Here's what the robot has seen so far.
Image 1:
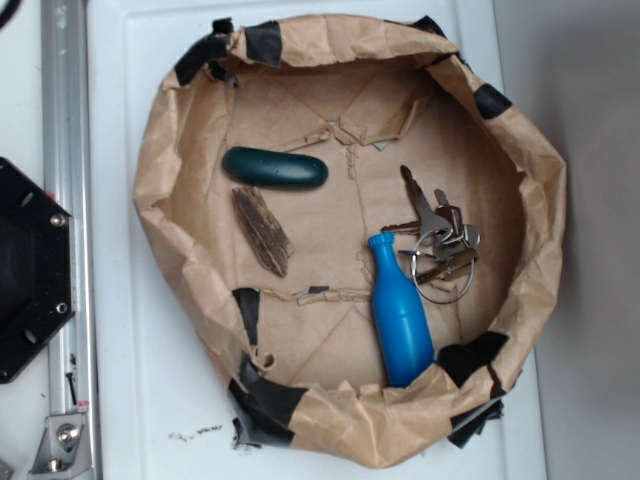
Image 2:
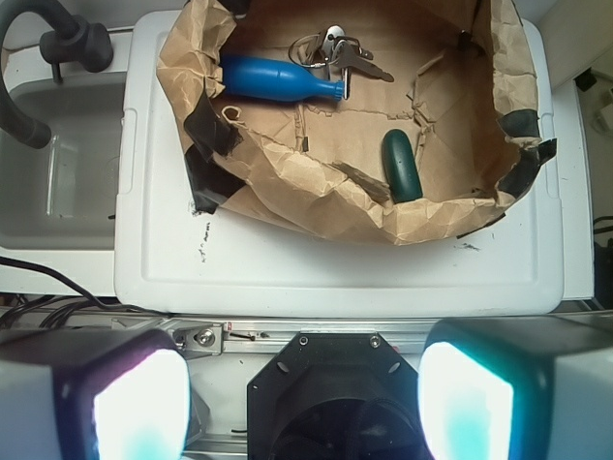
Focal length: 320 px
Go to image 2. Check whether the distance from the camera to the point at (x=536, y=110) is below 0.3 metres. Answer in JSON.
{"answer": true}
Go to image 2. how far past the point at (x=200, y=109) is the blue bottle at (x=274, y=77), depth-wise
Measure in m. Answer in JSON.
{"answer_m": 0.088}
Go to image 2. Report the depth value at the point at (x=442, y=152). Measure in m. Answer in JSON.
{"answer_m": 0.314}
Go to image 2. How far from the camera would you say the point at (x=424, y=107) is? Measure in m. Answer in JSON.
{"answer_m": 0.319}
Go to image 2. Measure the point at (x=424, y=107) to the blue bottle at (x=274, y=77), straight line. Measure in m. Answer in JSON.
{"answer_m": 0.151}
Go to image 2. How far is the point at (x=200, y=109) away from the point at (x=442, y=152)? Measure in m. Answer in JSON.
{"answer_m": 0.229}
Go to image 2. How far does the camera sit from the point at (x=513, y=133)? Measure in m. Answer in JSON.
{"answer_m": 0.219}
